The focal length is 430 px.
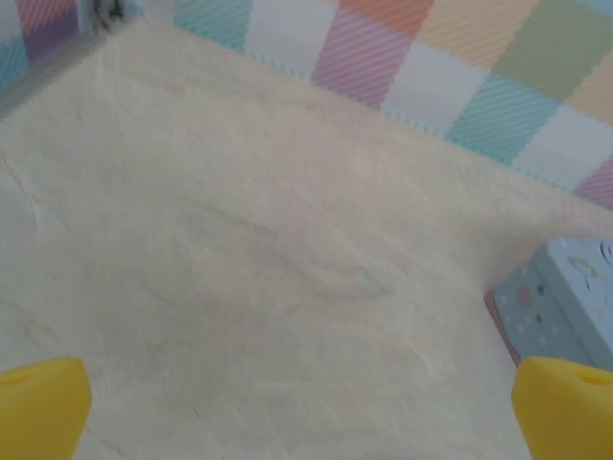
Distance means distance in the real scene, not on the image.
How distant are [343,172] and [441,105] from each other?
0.565 feet

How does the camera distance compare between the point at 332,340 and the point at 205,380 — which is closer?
the point at 205,380

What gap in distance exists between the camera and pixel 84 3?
1.507 ft

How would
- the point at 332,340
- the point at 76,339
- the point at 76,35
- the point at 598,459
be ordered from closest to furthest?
1. the point at 598,459
2. the point at 76,339
3. the point at 332,340
4. the point at 76,35

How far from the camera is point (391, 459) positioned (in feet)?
0.823

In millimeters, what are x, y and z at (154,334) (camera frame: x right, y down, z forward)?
(-91, 62, 252)

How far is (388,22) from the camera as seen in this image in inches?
17.09

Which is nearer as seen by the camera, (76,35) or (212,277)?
(212,277)

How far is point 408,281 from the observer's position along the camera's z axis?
339 mm

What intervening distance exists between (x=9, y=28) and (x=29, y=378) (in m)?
0.431

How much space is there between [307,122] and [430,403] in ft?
0.913

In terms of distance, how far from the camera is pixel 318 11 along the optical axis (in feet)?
1.449

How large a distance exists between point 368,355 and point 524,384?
0.203m

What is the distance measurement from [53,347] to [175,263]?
3.38 inches

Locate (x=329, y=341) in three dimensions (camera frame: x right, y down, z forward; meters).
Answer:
(0.015, 0.074, 0.285)

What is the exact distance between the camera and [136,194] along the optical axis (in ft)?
1.017

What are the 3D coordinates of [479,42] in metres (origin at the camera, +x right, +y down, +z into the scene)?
(0.176, -0.191, 0.429)

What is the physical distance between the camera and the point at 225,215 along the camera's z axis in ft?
1.060

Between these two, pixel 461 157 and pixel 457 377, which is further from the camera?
pixel 461 157

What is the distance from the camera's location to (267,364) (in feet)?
0.861

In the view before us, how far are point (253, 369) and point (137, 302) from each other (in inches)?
3.24

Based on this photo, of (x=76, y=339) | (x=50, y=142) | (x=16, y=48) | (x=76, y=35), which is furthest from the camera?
(x=76, y=35)

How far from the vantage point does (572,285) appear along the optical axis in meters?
0.280
